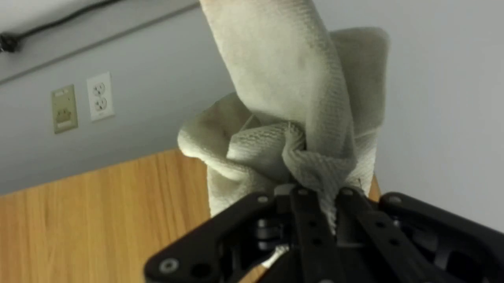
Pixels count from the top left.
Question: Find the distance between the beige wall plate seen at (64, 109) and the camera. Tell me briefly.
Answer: It's about 0.74 meters away.

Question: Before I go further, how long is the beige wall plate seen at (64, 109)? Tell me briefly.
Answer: Approximately 0.12 meters.

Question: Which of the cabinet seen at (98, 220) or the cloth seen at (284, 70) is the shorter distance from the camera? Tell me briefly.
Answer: The closer one is the cloth.

